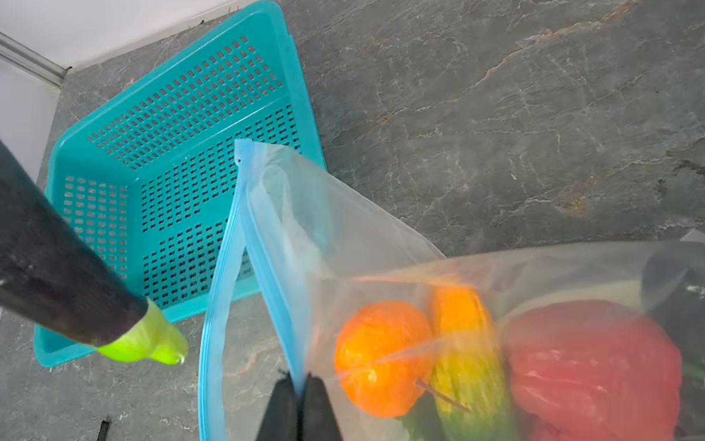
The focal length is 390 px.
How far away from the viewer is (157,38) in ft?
1.943

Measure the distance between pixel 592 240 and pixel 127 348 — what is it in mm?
321

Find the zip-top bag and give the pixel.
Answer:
(372, 234)

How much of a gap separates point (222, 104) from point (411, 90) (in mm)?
225

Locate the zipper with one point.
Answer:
[215,325]

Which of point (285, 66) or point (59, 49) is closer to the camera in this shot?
point (285, 66)

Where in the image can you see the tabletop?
(579, 21)

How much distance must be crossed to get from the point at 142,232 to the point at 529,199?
0.453 m

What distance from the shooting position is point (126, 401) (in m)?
0.451

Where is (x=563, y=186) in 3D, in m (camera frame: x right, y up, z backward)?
(0.164, 0.028, -0.339)

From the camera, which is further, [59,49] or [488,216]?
[59,49]

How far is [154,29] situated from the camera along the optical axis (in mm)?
599

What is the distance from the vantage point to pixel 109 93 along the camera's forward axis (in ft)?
1.996

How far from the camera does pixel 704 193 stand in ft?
1.015

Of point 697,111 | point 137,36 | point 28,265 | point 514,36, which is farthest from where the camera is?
point 137,36

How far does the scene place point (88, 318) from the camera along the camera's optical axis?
0.404ft

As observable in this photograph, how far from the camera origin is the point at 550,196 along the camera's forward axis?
0.341 meters

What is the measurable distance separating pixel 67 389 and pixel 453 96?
1.899 feet

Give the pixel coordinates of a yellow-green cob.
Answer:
(470, 386)

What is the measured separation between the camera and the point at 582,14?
1.182 ft

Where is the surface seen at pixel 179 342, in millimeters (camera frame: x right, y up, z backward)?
(-73, -47, -160)

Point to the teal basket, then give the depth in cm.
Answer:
(184, 125), 46.5 cm

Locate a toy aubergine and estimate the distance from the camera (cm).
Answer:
(3, 234), 10.3 cm
